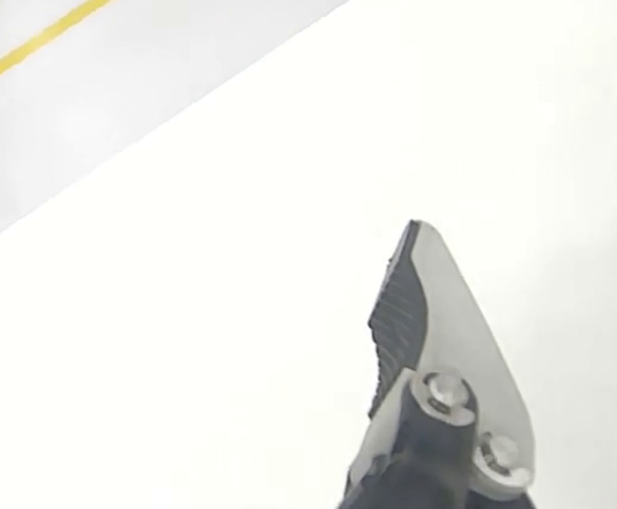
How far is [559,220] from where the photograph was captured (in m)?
0.371

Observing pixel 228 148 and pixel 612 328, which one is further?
pixel 228 148

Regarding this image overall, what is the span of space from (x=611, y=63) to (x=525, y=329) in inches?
7.76

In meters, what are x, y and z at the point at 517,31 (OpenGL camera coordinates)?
(0.146, 0.158, -0.447)

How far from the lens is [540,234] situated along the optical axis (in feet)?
1.208

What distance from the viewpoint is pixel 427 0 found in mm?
479

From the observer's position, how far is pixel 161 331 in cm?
36.6

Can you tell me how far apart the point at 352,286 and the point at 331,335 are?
0.033 metres

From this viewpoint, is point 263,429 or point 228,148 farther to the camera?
point 228,148

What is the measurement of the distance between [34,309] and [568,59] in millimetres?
402

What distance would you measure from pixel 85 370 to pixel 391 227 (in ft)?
0.702

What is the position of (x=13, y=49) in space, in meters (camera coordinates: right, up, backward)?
(-1.012, 0.725, -1.802)

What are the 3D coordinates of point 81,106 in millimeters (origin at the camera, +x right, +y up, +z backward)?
(-649, 435, -1573)

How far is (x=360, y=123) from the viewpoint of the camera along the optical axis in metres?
0.428

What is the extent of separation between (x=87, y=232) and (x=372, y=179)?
0.680 ft

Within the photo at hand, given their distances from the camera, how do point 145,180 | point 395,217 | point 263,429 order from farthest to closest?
point 145,180 > point 395,217 > point 263,429

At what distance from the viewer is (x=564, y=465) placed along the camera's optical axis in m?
0.311

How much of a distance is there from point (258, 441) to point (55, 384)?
138mm

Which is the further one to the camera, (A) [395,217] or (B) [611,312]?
(A) [395,217]

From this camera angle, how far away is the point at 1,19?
1921mm

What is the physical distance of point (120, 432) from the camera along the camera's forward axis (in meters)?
0.338

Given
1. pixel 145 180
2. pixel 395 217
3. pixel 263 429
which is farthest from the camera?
pixel 145 180

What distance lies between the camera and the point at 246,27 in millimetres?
1606
